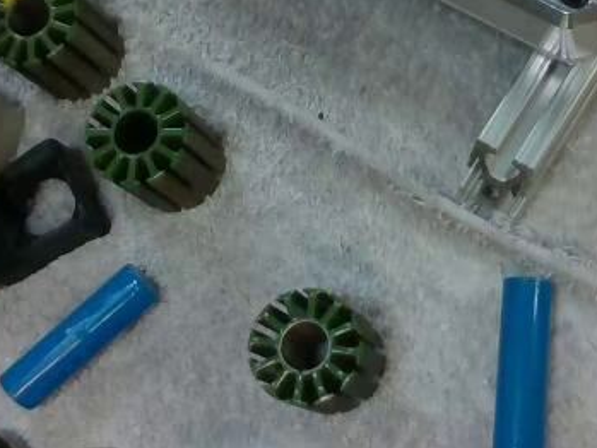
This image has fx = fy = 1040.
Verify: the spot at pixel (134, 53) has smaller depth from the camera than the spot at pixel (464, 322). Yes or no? No.
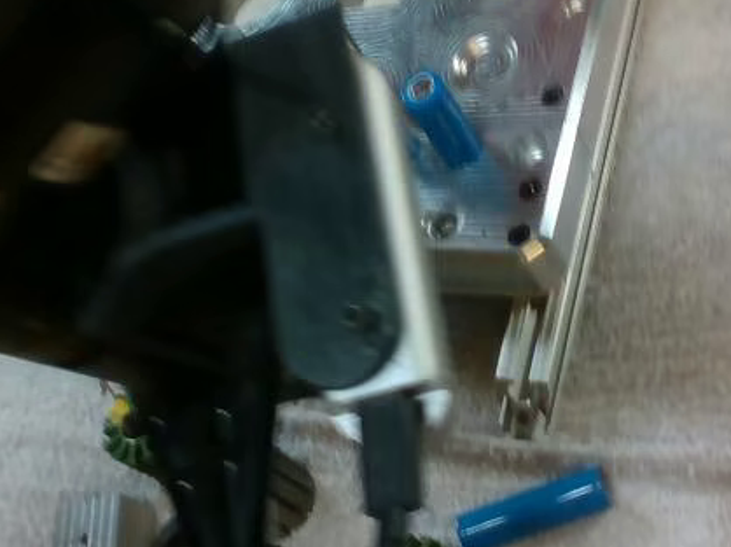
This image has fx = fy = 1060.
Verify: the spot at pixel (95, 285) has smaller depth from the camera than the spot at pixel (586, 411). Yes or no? Yes.
